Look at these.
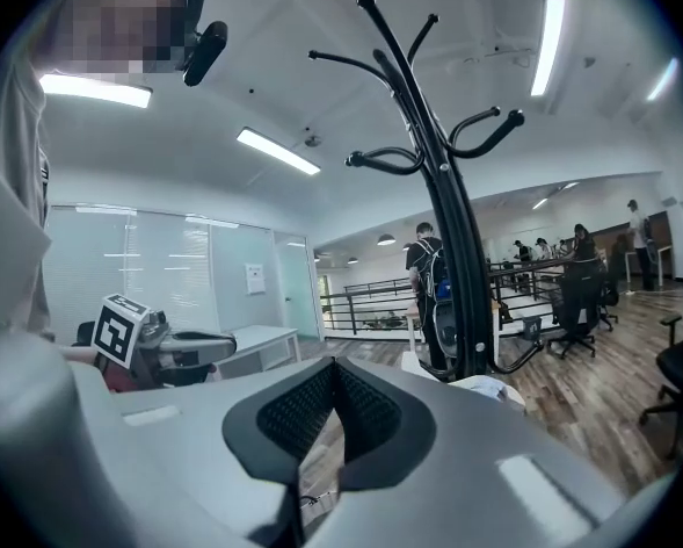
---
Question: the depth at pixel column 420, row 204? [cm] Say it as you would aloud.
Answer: Two hundred fifty-three centimetres

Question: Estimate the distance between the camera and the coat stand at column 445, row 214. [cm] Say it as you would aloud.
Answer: Twenty-one centimetres

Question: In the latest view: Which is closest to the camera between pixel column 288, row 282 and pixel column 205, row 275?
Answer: Pixel column 205, row 275

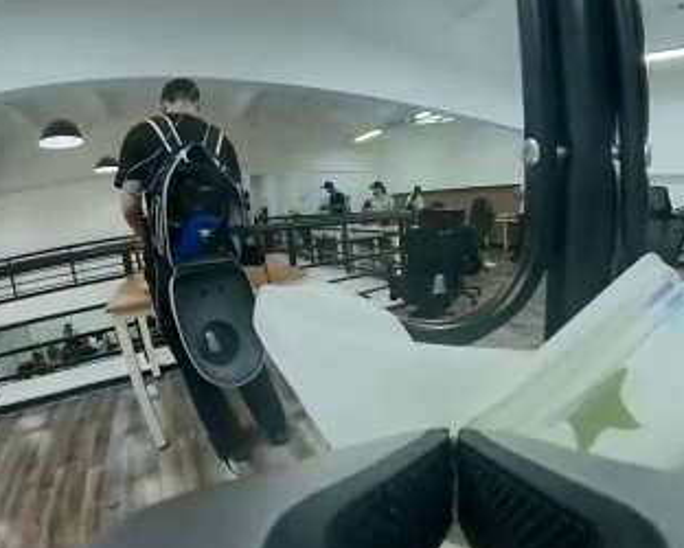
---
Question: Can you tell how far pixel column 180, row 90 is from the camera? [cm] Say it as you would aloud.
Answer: One hundred thirty-one centimetres

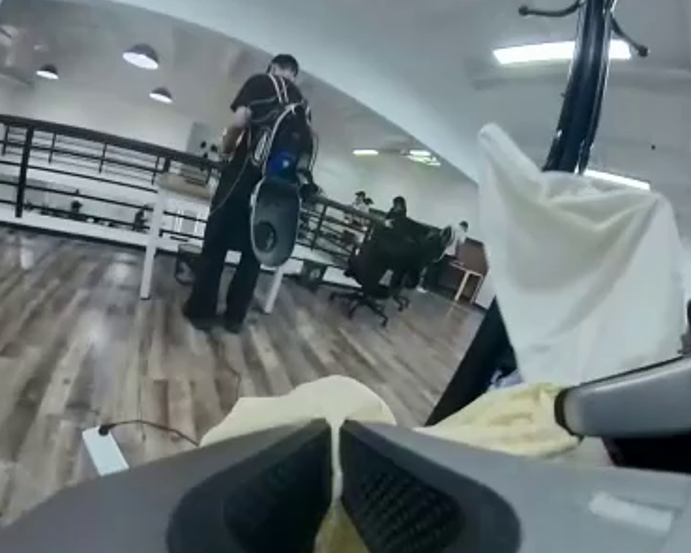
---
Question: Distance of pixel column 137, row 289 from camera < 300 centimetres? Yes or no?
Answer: Yes

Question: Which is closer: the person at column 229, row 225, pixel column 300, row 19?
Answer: The person at column 229, row 225

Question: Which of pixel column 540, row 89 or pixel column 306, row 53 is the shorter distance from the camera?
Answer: Pixel column 306, row 53

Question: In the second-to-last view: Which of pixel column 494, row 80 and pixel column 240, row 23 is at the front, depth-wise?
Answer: Pixel column 240, row 23

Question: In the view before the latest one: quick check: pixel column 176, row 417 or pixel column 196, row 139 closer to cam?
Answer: Pixel column 196, row 139

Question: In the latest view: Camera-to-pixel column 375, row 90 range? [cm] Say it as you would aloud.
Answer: Two hundred seventy-eight centimetres

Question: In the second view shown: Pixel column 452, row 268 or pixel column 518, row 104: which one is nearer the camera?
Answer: Pixel column 452, row 268

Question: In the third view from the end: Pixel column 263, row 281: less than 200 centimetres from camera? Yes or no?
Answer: No

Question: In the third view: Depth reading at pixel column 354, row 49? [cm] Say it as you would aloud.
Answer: Two hundred forty-nine centimetres

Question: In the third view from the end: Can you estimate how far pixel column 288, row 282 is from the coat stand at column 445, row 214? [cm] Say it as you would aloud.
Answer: Three hundred twenty-two centimetres

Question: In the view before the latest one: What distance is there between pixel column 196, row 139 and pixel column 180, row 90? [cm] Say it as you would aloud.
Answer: Twenty-nine centimetres

